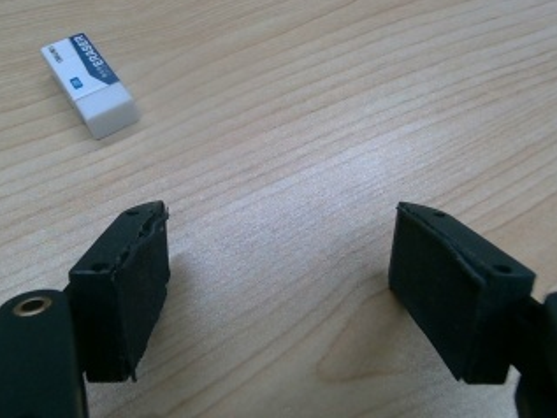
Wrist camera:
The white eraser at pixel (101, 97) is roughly 1.6 cm across.
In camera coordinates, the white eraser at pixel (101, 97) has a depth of 12.6 cm.
